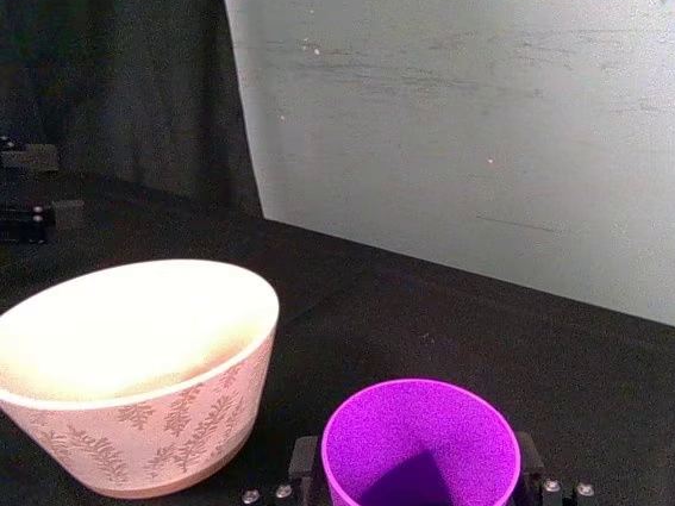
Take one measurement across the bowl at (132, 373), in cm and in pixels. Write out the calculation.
Actual size ≈ 13.1 cm
Edge pixels: (139, 263), (139, 499)
Size in the image = 499 − 263 = 236 px
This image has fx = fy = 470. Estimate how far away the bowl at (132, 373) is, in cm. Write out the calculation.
Depth = focal length × actual size ÷ size in the image = 470 × 13.1 ÷ 236 = 26.1 cm
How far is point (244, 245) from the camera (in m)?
0.506
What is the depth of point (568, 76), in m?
0.612
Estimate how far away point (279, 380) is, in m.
0.317
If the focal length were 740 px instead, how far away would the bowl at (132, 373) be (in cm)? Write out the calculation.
Depth = focal length × actual size ÷ size in the image = 740 × 13.1 ÷ 236 = 41.1 cm
